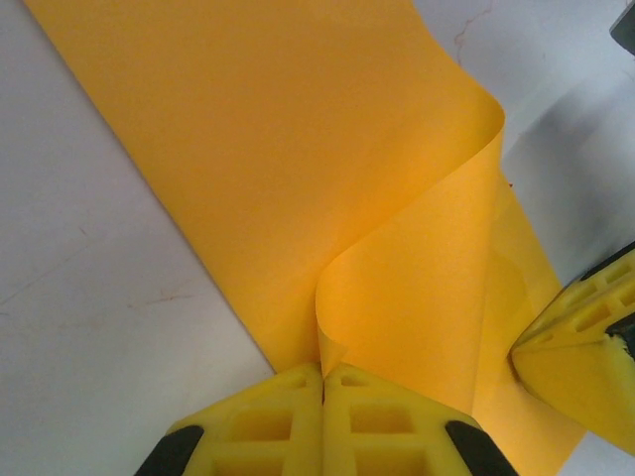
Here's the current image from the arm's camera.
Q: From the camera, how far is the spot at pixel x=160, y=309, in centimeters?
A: I'd say 8.7 centimeters.
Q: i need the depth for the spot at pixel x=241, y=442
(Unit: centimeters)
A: 5.9 centimeters.
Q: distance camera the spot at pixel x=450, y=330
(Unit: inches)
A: Depth: 4.0 inches.
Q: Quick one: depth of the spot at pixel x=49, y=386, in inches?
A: It's about 3.0 inches away.
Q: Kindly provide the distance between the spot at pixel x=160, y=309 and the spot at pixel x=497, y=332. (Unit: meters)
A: Roughly 0.101 meters in a straight line.
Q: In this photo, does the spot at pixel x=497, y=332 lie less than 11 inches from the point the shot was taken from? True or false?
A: True.
